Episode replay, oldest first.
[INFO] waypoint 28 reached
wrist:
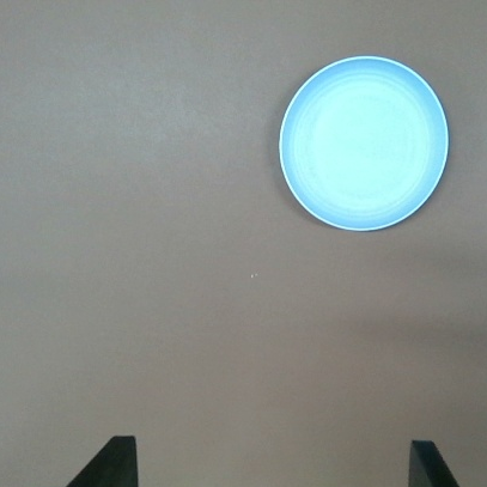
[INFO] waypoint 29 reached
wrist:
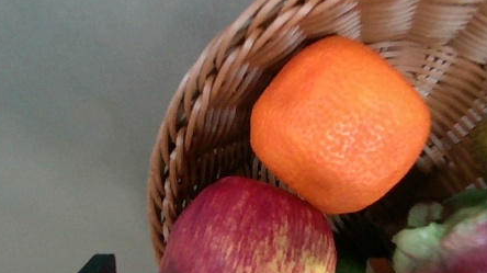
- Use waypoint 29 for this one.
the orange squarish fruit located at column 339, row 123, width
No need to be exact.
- Probably around 67 mm.
